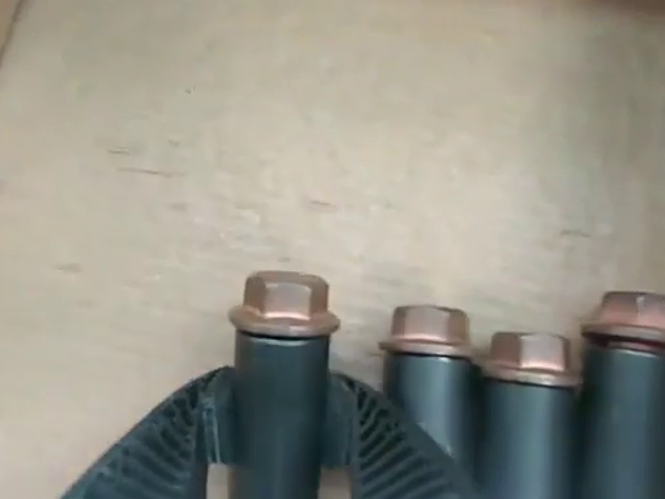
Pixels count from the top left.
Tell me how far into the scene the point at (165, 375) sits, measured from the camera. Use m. About 0.148 metres
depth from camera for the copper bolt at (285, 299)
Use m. About 0.110 metres
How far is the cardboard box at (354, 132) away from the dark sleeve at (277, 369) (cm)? About 7.0 centimetres
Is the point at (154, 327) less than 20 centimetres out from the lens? Yep
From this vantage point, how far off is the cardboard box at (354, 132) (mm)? About 154 millimetres
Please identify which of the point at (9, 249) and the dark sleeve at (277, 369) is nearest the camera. The dark sleeve at (277, 369)
